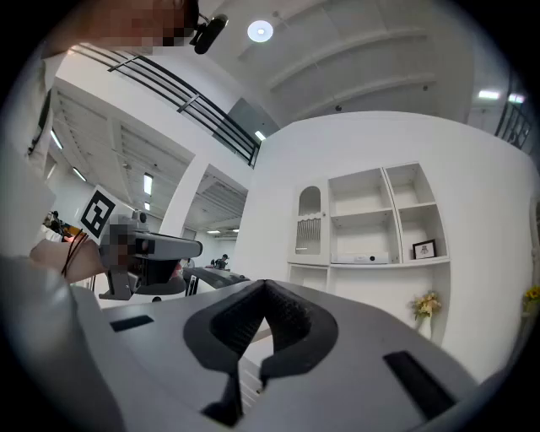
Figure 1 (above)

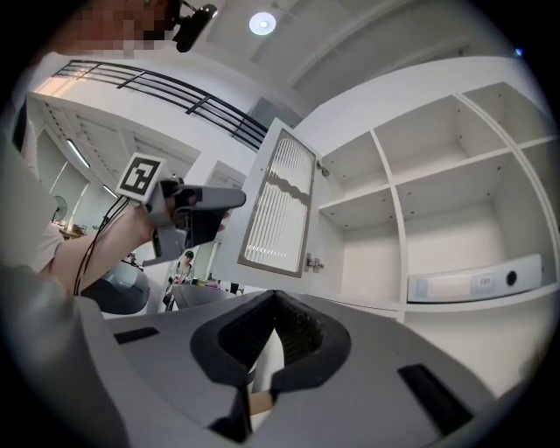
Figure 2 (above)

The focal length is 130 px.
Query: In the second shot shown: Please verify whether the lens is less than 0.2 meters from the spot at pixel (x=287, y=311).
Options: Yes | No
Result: Yes
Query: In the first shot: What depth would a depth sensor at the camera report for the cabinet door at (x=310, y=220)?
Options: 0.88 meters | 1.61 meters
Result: 0.88 meters
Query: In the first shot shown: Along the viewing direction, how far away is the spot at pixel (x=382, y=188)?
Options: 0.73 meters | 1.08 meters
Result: 0.73 meters
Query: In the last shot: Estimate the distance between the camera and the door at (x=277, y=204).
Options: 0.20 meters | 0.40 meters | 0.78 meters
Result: 0.40 meters
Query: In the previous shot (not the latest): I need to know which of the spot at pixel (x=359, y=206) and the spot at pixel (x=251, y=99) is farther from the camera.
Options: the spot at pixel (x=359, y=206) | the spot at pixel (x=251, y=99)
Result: the spot at pixel (x=251, y=99)
